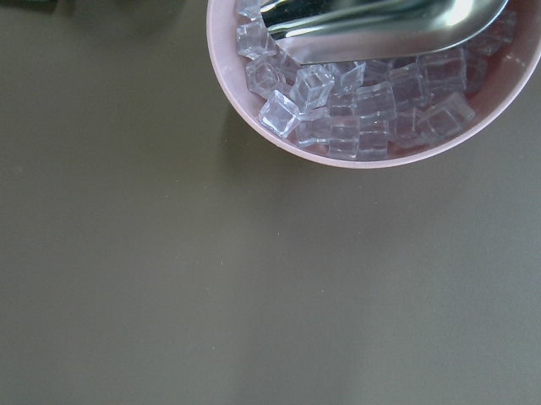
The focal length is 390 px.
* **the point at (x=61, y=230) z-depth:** 37 cm
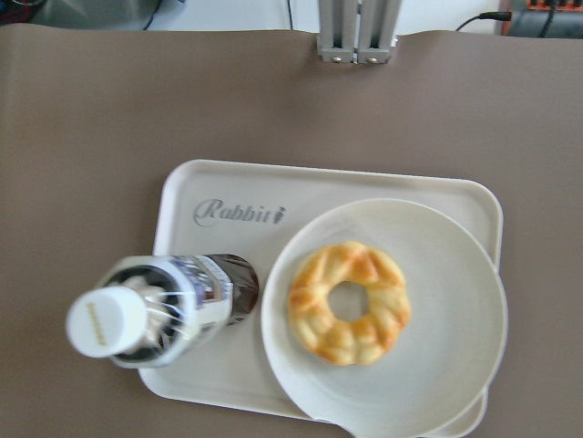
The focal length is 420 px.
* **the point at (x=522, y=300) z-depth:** 36 cm
